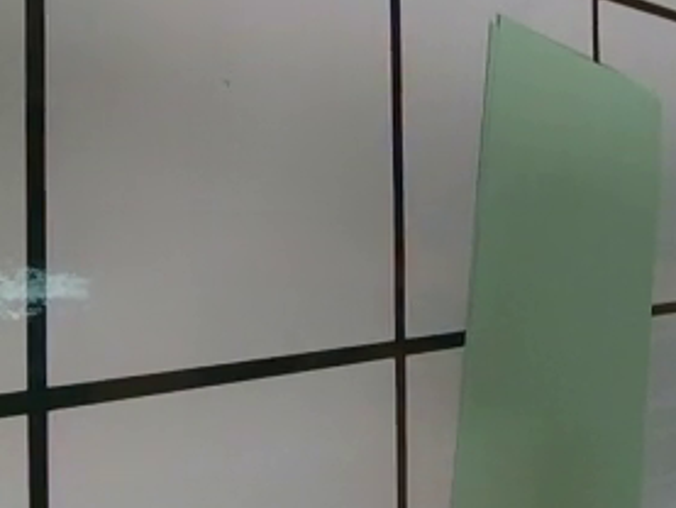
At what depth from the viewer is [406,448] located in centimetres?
23.6

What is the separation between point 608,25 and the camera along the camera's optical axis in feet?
1.03

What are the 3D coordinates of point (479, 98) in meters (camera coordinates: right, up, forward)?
(0.036, 0.041, 0.259)

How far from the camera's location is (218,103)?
189mm

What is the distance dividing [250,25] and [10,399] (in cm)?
8.9

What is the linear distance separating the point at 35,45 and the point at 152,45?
0.03 metres

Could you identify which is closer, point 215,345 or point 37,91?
point 37,91

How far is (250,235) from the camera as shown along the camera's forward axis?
19.6 cm

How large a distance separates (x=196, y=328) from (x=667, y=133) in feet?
0.72

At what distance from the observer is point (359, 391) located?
8.77 inches

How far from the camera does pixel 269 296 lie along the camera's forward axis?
0.20 meters

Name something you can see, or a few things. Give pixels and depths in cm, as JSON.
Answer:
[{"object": "paper", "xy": [562, 284], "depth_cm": 29.3}]

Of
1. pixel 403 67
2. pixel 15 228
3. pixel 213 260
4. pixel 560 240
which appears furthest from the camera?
pixel 560 240

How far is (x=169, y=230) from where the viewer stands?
17.9 cm

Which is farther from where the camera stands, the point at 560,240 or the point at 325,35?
the point at 560,240

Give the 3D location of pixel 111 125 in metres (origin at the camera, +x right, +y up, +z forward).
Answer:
(-0.041, 0.023, 0.169)

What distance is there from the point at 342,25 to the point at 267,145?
1.46 inches

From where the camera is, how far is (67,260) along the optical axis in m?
0.16
